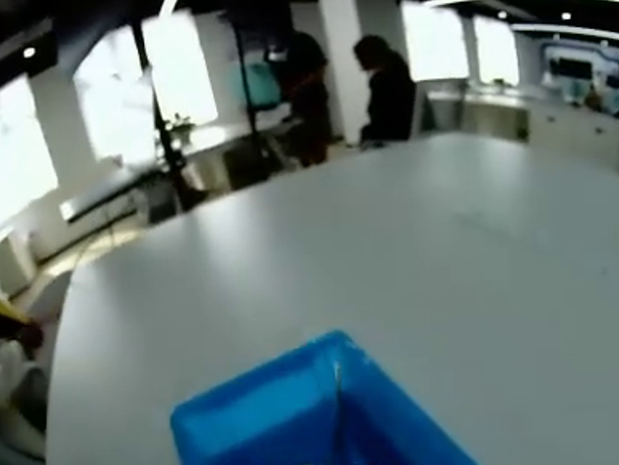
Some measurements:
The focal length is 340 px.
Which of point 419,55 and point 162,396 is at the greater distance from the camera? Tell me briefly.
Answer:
Point 419,55, it's more distant.
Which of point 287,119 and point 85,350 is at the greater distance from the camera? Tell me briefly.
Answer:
Point 287,119, it's more distant.
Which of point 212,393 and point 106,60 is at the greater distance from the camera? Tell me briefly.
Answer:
Point 106,60, it's more distant.
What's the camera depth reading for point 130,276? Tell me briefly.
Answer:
That's 49.2 cm.
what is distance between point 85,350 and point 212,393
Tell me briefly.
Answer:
Roughly 26.7 cm in a straight line.
